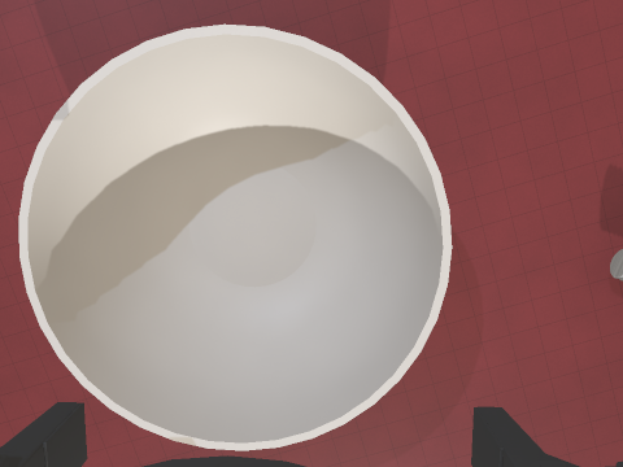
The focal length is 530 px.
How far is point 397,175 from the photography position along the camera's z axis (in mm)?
200

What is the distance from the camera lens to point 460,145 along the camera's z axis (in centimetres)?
23.5

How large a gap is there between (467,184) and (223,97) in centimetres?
11.3

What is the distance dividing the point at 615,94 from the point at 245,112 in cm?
16.0

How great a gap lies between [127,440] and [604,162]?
257mm

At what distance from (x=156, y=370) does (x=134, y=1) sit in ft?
0.51

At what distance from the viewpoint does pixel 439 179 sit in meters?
0.17

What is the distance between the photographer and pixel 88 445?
0.26m

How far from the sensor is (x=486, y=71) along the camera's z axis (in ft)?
0.75

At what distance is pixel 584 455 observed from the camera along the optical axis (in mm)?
260

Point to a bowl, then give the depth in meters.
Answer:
[235,238], 0.236 meters

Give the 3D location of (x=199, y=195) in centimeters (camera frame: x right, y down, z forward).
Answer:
(-5.0, -1.7, 23.3)

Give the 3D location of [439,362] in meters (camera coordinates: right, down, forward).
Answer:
(0.060, 0.061, 0.251)

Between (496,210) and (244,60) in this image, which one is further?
(496,210)

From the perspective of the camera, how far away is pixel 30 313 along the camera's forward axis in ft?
0.80

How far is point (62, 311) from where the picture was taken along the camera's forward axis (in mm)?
189
